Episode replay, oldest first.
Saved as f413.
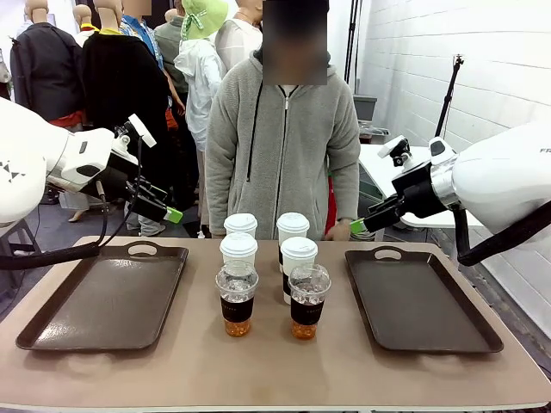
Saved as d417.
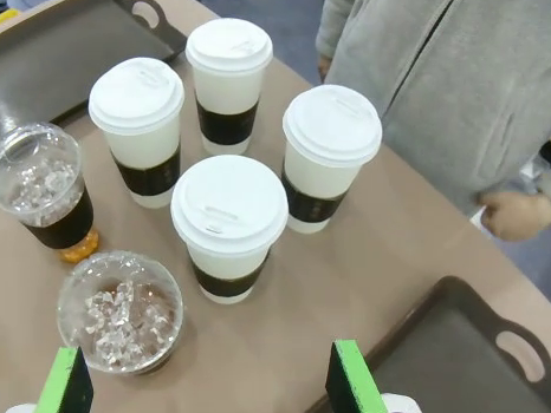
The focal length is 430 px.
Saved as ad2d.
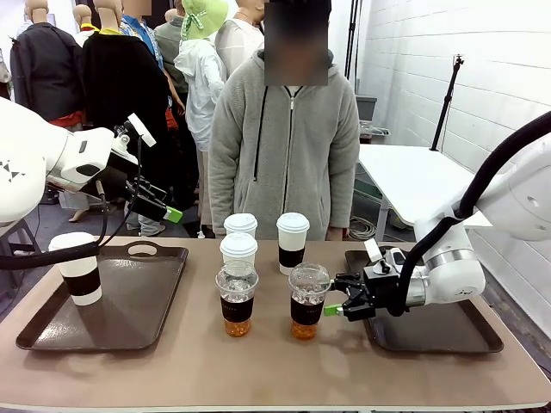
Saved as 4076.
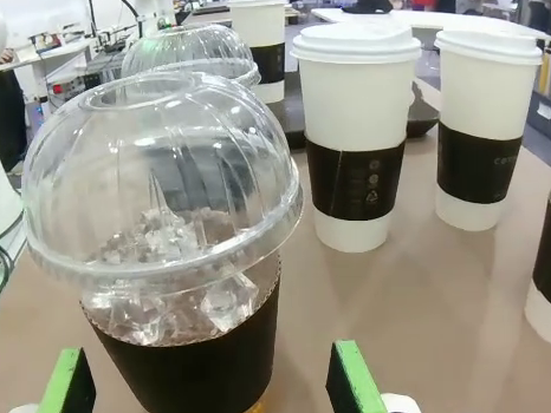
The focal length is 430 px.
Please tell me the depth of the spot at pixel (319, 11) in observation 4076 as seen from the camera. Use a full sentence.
The range from the camera to the spot at pixel (319, 11) in observation 4076 is 197.4 cm.
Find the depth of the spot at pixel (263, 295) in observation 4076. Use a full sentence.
The spot at pixel (263, 295) in observation 4076 appears at a camera distance of 13.6 cm.
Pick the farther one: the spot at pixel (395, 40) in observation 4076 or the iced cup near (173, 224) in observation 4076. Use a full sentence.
From the camera's viewpoint, the farther of the spot at pixel (395, 40) in observation 4076 and the iced cup near (173, 224) in observation 4076 is the spot at pixel (395, 40) in observation 4076.
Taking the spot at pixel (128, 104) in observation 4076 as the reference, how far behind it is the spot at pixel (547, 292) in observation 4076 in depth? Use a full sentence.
The depth of the spot at pixel (547, 292) in observation 4076 exceeds that of the spot at pixel (128, 104) in observation 4076 by 12.0 cm.
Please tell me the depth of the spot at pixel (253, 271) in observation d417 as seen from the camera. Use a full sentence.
In camera coordinates, the spot at pixel (253, 271) in observation d417 has a depth of 37.3 cm.
